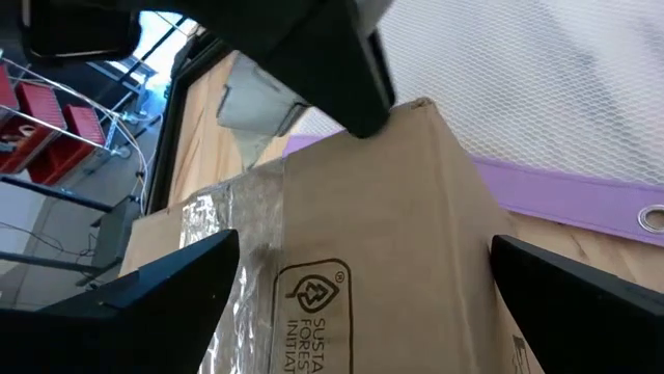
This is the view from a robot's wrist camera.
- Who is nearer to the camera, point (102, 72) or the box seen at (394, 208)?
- The box seen at (394, 208) is nearer the lens.
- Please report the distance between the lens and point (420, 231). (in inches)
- I'd estimate 3.4 inches.
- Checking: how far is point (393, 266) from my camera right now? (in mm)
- Approximately 89 millimeters.
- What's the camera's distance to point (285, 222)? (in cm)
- I'd say 11.2 centimeters.
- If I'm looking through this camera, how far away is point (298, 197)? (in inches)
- Close to 4.4 inches.
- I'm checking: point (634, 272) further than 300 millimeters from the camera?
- No
